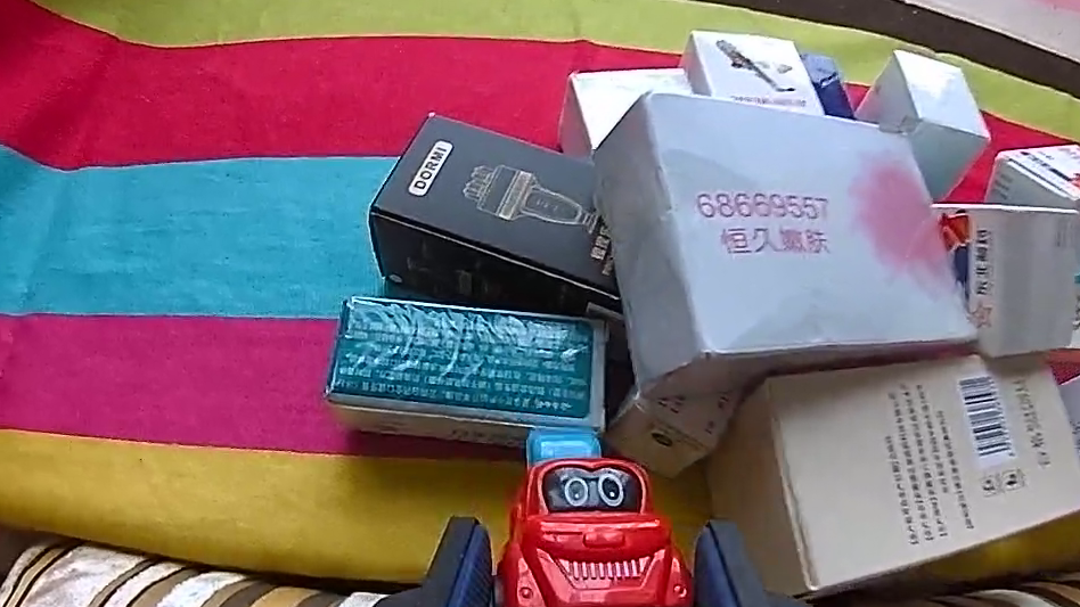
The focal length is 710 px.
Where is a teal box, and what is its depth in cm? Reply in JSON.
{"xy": [426, 369], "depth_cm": 16.9}
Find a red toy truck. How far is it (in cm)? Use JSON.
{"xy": [590, 564], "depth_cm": 11.3}
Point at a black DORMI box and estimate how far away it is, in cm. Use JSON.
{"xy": [476, 215], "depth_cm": 17.7}
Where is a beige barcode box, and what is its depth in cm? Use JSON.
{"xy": [869, 472], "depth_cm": 14.9}
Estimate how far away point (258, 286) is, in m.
0.202
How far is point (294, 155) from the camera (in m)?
0.225
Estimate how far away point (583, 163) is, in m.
0.189
